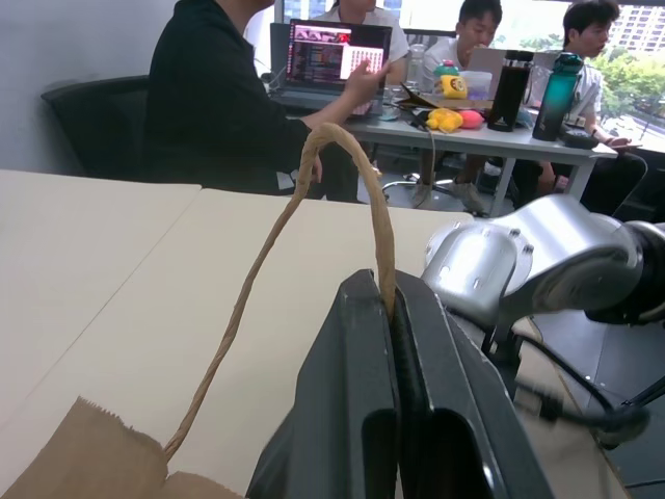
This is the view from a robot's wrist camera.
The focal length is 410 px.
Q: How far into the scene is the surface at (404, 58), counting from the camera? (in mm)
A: 1559 millimeters.
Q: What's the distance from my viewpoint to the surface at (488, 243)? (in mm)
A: 223 millimeters.
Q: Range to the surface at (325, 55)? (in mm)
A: 1298 millimeters.
